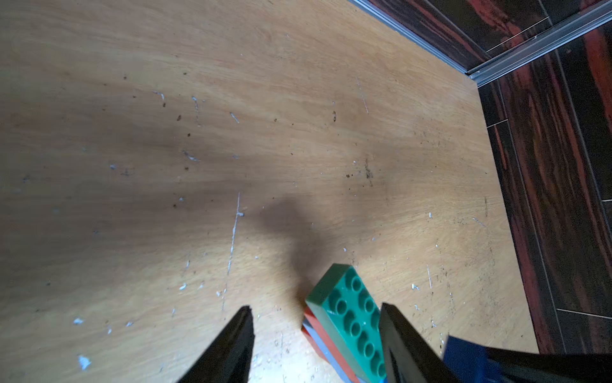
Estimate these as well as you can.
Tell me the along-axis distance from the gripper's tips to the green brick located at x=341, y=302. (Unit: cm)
2.8 centimeters
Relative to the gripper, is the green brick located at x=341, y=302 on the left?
no
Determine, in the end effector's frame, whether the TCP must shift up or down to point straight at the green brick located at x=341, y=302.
down
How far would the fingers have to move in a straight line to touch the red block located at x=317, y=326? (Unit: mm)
68 millimeters
